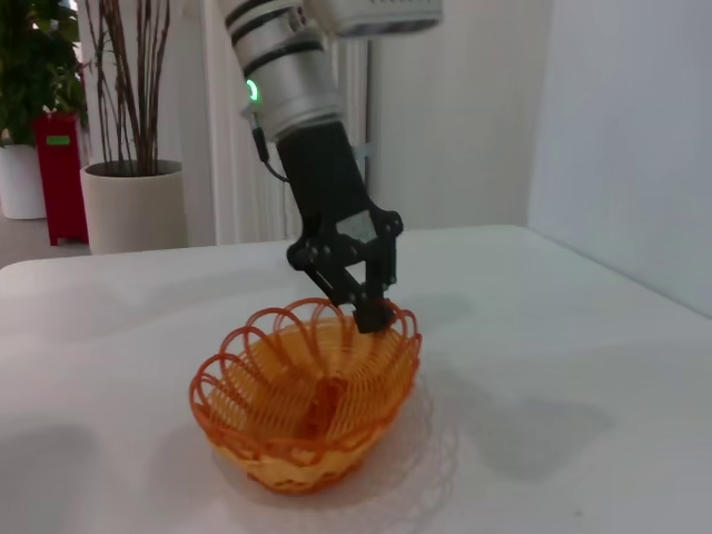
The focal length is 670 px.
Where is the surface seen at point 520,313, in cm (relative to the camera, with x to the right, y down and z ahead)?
(13.2, 3.8, 56.8)

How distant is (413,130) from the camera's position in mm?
1440

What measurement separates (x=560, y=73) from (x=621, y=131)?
12.0 centimetres

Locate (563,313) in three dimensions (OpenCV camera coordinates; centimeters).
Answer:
(16.8, 3.8, 56.9)

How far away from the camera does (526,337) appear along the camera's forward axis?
0.52 metres

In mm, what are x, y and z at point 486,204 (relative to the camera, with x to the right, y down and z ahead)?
(212, -110, 1156)

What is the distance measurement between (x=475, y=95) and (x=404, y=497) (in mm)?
927

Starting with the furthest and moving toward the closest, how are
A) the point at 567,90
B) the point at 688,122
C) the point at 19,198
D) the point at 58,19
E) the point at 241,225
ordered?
the point at 19,198 → the point at 58,19 → the point at 241,225 → the point at 567,90 → the point at 688,122

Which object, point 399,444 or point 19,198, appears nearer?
point 399,444

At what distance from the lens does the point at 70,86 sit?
273.1cm

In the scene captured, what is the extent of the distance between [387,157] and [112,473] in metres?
1.33

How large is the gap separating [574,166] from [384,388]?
0.43 meters

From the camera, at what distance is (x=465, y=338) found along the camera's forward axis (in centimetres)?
51.9

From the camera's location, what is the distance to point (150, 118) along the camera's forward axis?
2.13 m

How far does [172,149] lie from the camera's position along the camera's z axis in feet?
7.82

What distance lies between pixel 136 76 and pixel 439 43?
1164 millimetres

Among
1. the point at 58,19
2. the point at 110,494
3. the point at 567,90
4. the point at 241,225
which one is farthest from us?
the point at 58,19

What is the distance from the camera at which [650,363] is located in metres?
0.48

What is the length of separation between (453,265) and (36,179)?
2.81 metres

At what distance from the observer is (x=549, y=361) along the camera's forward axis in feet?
1.59

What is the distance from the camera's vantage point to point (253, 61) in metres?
0.38

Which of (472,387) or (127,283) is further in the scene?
(127,283)

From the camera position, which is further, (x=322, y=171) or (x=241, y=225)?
(x=241, y=225)
